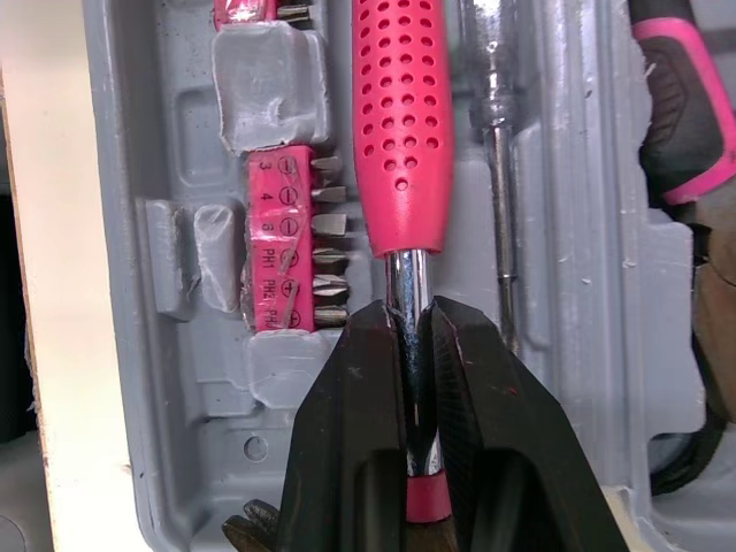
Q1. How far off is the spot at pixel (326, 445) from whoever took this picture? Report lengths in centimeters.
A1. 6 cm

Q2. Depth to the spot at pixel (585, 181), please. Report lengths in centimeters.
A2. 10 cm

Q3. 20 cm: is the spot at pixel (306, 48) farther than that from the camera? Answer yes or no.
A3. no

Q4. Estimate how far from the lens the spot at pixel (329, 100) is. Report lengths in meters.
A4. 0.11 m

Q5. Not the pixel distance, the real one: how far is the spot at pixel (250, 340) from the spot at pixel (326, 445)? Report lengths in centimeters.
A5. 5 cm

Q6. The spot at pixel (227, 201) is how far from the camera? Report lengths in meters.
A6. 0.12 m

